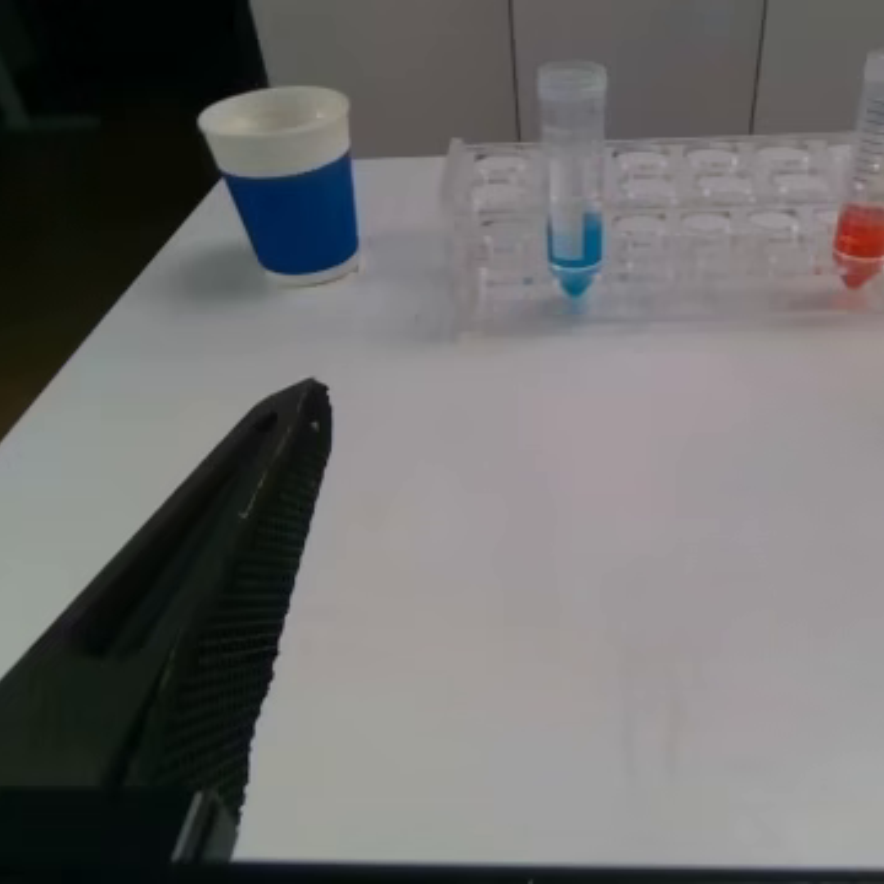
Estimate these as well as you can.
Measured along its longest side, the blue paper cup located at (x=273, y=187) is about 11 centimeters.
The blue paper cup located at (x=273, y=187) is roughly 6 centimeters across.
